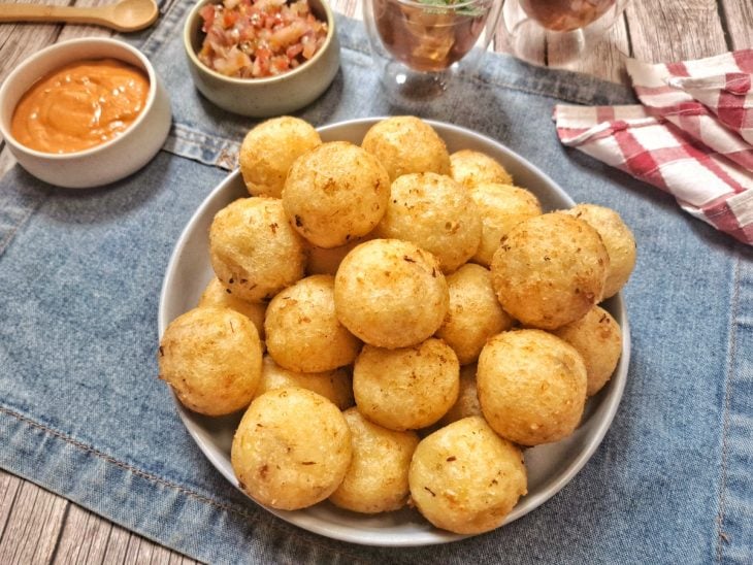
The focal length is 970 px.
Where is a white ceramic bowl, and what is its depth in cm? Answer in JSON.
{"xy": [398, 522], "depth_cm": 44.8}
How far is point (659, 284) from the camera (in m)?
0.545
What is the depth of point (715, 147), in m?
0.575
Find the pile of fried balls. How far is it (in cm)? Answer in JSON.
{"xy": [397, 323], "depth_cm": 42.3}
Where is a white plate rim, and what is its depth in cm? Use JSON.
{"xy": [434, 533], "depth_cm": 43.2}
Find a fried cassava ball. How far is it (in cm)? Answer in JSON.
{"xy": [291, 449], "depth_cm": 41.7}
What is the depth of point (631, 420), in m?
0.503
